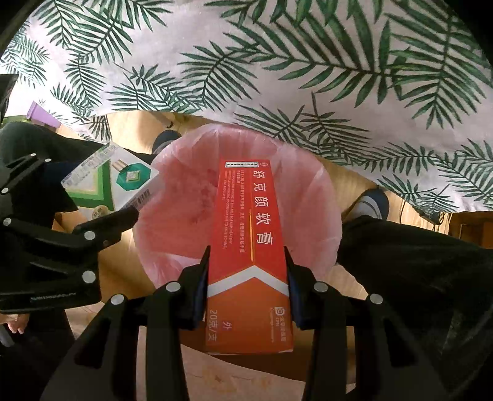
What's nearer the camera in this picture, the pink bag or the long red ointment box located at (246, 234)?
the long red ointment box
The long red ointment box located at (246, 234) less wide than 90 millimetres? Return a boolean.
true
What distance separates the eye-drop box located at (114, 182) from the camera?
124 millimetres
